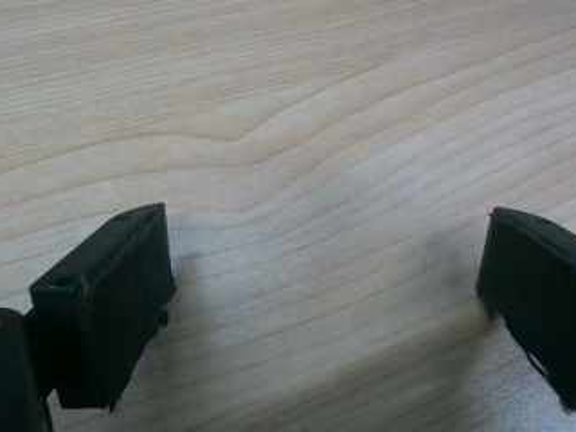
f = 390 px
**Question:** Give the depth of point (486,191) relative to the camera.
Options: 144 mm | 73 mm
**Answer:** 144 mm

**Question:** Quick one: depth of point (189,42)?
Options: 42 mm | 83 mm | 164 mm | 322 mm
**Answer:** 164 mm

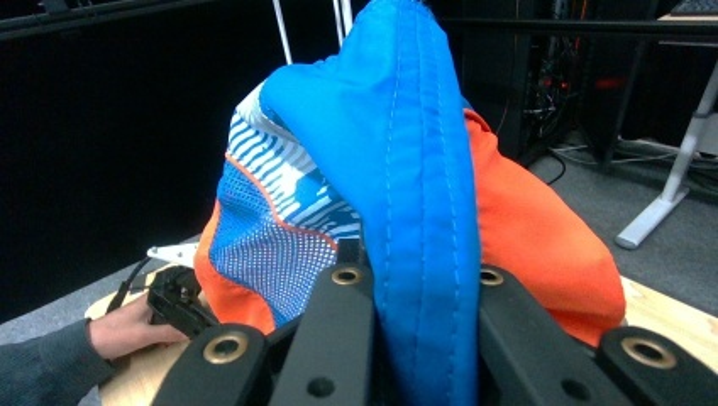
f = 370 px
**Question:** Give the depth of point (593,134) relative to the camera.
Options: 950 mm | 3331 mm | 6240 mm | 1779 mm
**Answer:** 1779 mm

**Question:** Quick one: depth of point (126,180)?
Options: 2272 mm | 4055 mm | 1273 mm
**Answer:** 1273 mm

